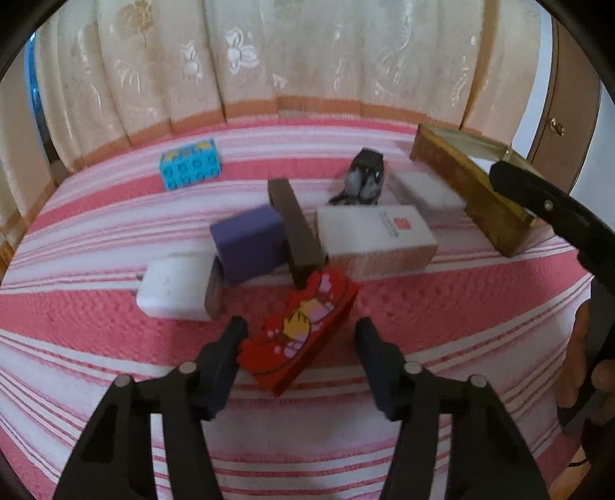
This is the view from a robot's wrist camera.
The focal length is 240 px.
the surface at (324, 409)–the surface at (269, 325) distance ... 5.3 centimeters
farther from viewpoint the surface at (219, 129) vs the surface at (454, 269) ... the surface at (219, 129)
line length the surface at (219, 129) to the surface at (359, 255) ... 33.9 centimeters
farthest of the surface at (434, 275) and the surface at (359, 255) ... the surface at (434, 275)
the surface at (434, 275)–the surface at (454, 269) distance ... 2.4 centimeters
the surface at (324, 409) distance from lens ... 10.0 centimeters
